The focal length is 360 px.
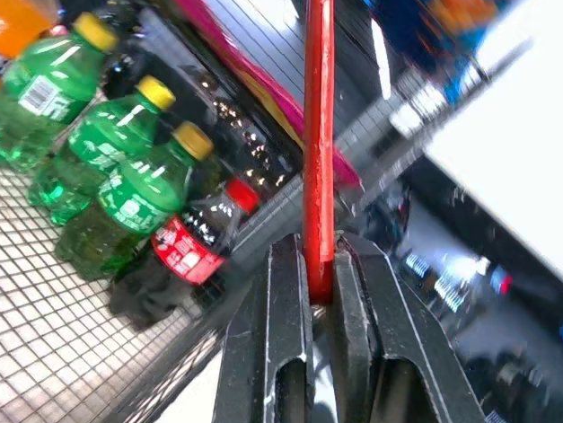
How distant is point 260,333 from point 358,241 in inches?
1.40

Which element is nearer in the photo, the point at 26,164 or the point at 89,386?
the point at 89,386

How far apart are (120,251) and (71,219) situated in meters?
0.053

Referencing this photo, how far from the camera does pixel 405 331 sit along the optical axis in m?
0.062

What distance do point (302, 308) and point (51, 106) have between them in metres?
0.323

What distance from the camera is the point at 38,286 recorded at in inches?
10.31

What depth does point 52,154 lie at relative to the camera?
0.324m

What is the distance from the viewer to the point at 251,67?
0.178 metres

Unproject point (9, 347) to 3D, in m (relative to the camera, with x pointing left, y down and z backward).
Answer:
(0.166, 0.083, -0.213)

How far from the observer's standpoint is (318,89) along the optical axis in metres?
0.085

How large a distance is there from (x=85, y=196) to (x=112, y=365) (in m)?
0.151

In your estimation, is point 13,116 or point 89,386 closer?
point 89,386

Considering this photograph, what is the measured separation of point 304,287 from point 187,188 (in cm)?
25.2

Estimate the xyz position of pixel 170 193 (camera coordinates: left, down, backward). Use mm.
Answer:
(93, -15, -297)

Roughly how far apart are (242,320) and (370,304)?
2.4 centimetres

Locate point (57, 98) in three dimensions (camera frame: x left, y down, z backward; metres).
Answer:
(0.188, -0.096, -0.295)

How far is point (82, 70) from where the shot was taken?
0.300 metres

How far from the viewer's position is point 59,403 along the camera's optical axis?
214mm

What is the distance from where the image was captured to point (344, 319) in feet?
0.216

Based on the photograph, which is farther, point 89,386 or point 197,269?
point 197,269

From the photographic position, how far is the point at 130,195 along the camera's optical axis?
0.282 m
